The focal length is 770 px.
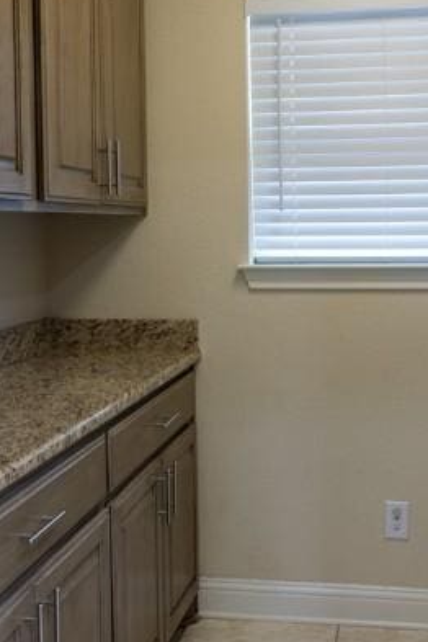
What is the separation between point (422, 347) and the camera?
2.38 metres

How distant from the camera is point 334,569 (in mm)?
2537

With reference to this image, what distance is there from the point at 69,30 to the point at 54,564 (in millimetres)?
1250

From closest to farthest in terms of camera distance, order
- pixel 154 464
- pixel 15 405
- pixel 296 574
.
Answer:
pixel 15 405, pixel 154 464, pixel 296 574

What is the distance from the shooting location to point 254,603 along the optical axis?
8.52 ft

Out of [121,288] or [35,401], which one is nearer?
[35,401]

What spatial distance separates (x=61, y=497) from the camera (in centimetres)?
154

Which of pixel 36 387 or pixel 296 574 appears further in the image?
pixel 296 574

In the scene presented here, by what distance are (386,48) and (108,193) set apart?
0.98 m

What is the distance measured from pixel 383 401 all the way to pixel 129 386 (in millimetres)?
897

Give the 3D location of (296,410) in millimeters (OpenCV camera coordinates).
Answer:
(269, 287, 2499)

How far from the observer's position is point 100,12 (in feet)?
6.91

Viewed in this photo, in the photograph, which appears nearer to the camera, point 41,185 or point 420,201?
point 41,185

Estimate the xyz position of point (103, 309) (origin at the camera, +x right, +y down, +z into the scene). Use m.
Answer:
(-0.36, -0.04, 2.60)

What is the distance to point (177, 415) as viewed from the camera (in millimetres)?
2342

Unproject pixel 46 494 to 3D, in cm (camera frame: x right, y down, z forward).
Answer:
(-31, 32, 148)

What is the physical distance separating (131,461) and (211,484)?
706 millimetres

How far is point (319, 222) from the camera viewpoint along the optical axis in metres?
2.45

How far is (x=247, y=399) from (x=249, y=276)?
1.32 feet

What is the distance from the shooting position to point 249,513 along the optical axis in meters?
2.58

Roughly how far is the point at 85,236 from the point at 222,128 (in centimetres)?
58

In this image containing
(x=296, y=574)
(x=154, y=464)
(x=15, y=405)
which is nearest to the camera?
(x=15, y=405)

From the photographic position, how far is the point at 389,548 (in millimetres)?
2494
